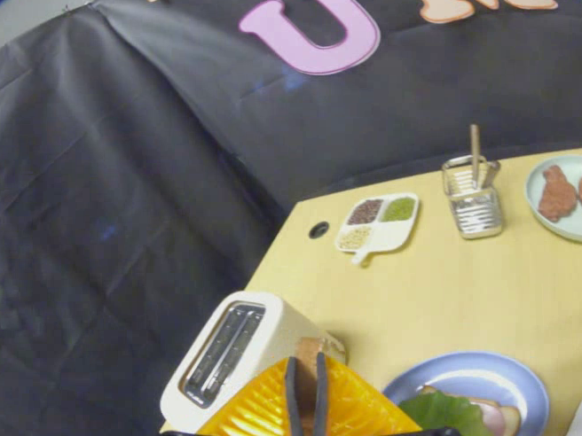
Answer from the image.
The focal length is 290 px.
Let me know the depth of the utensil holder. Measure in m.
Around 0.362 meters.

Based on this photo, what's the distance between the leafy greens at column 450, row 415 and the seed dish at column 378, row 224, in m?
Around 0.410 meters.

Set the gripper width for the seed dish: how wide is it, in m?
Around 0.181 meters.

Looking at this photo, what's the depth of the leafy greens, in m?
Around 0.223 meters.

